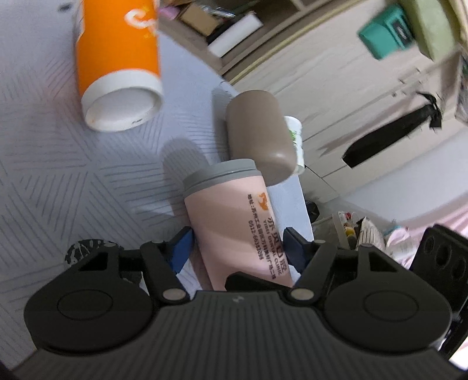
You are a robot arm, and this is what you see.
How wide do my fingers need to spread to hold the brown cup at pixel (260,131)? Give it in mm. Roughly is fine.
That'd be about 73 mm.
Order the brown cup at pixel (260,131) and the orange paper cup at pixel (117,73) by distance to the camera: which is closest?
The orange paper cup is closest.
Calculate the distance from the brown cup at pixel (260,131) to the orange paper cup at pixel (117,73). Give it in mm. Roughly is fine.
About 154 mm, straight-line.
